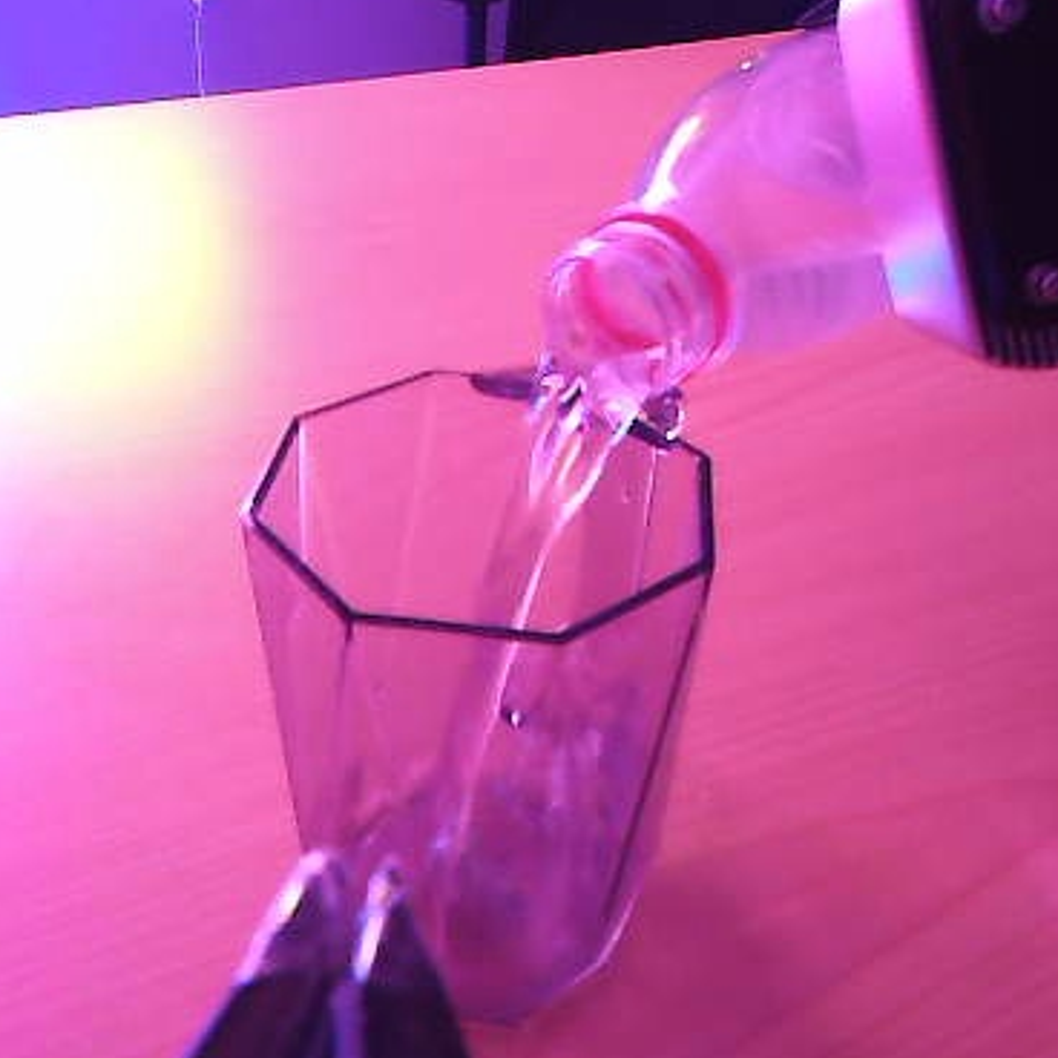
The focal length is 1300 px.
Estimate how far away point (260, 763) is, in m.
0.30
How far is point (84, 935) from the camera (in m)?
0.26
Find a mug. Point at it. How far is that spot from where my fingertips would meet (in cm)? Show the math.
Where the fingertips would meet: pixel (356, 915), depth ≈ 9.5 cm
Mug: pixel (475, 679), depth ≈ 19.7 cm
Forward = object depth - fingertip depth = 19.7 - 9.5 = 10.2 cm
Right of the fingertips ≈ 0.8 cm
Down from the fingertips ≈ 0.6 cm
Total distance = sqrt(forward^2 + right^2 + down^2) = sqrt(10.2^2 + 0.8^2 + 0.6^2) = 10.2 cm
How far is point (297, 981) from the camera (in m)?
0.08
